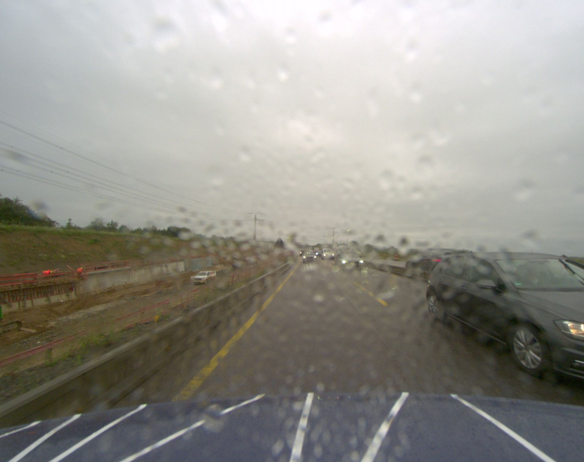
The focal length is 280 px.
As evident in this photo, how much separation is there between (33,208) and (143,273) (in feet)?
82.2

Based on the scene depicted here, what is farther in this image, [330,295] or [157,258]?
[157,258]

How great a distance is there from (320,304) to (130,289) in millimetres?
37547

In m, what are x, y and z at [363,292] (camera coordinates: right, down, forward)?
(2.82, 2.38, 10.50)

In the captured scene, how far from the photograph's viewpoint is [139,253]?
57996 mm

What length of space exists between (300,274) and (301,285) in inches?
240

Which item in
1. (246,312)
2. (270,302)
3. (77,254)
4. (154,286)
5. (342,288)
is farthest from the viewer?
(77,254)

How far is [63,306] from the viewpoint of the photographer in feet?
93.1

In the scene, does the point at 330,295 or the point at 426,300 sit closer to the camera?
the point at 426,300

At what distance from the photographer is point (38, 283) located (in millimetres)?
32318

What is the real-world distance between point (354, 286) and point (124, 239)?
198 ft

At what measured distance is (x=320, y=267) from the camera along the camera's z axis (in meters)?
25.7

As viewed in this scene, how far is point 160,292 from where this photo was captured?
115 ft

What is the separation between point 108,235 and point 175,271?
14.0m

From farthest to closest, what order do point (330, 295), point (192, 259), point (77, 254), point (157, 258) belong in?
point (192, 259)
point (157, 258)
point (77, 254)
point (330, 295)

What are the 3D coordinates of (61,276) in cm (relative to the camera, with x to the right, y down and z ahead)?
(-2675, 549, 3458)

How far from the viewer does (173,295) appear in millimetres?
33525

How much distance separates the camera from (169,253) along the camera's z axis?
68311 mm

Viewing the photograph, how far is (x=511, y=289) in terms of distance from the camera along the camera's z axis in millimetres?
4972

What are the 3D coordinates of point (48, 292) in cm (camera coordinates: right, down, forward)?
(-2757, 710, 3381)

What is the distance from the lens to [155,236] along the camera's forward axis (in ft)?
241

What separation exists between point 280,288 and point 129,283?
4225 cm

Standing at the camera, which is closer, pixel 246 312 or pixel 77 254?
pixel 246 312
